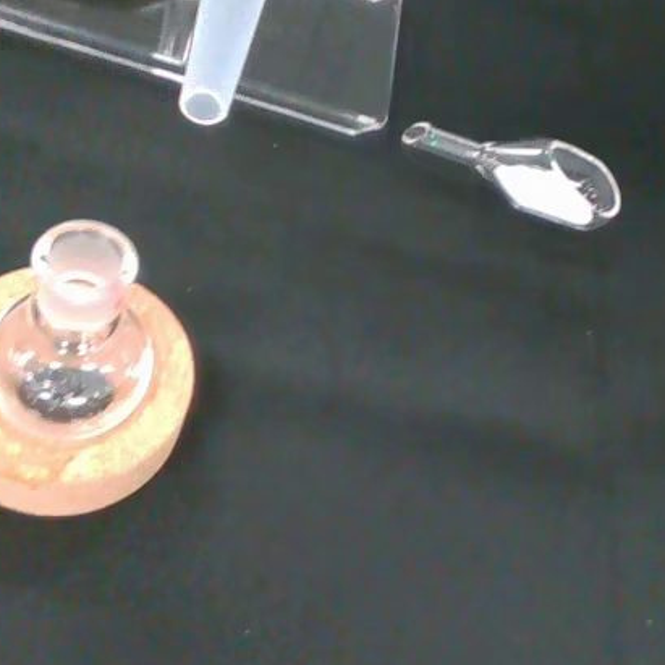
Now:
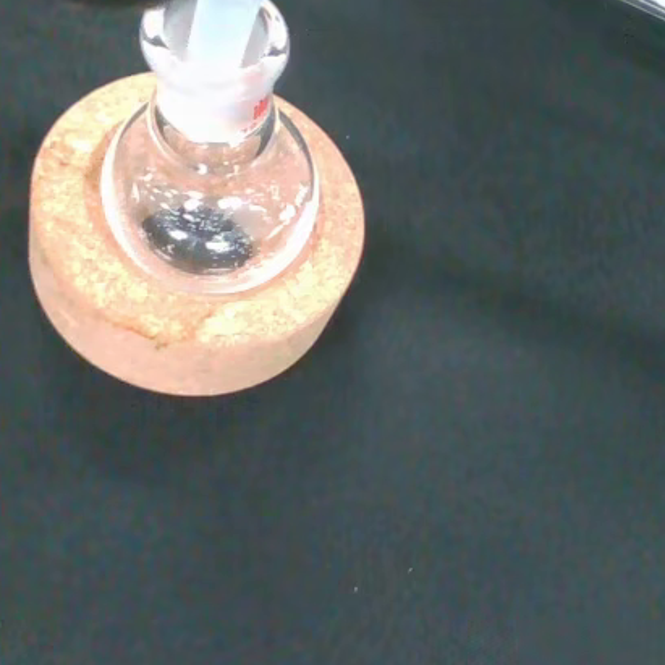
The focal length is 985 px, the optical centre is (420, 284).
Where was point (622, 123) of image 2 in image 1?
[422, 246]
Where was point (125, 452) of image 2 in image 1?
[17, 565]
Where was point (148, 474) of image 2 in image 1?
[35, 581]
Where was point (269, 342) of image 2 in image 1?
[119, 474]
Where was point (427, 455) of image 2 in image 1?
[261, 540]
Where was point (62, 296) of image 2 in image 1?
out of view
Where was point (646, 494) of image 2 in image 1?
[439, 550]
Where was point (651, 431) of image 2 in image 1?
[444, 499]
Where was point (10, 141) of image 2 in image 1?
out of view
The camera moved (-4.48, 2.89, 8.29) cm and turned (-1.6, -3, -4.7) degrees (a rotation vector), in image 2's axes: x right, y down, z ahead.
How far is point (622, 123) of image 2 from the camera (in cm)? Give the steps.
Match in image 1: (422, 246)
Lens distortion: small
Corrected for the turn = (422, 246) rotated by (1.6, 3, 4.7) degrees = (478, 221)
Shift in x = 478 − 622 = -144 px
Pixels from centre = 478 − 420 = 58 px
Depth = (focal length × move right − pixels from centre × move ahead) ÷ shift = (985 × (-4.48) − 58 × 8.29) ÷ (-144) = (-4412.8 − 480.82) ÷ (-144) = -4893.62 ÷ (-144) = 34.0 cm
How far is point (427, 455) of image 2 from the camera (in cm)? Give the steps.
Match in image 1: (261, 540)
Lens distortion: small
Corrected for the turn = (261, 540) rotated by (1.6, 3, 4.7) degrees = (295, 498)
Shift in x = 295 − 427 = -132 px
Pixels from centre = 295 − 420 = -125 px
Depth = (focal length × move right − pixels from centre × move ahead) ÷ shift = (985 × (-4.48) − (-125) × 8.29) ÷ (-132) = (-4412.8 − (-1036.25)) ÷ (-132) = -3376.55 ÷ (-132) = 25.6 cm
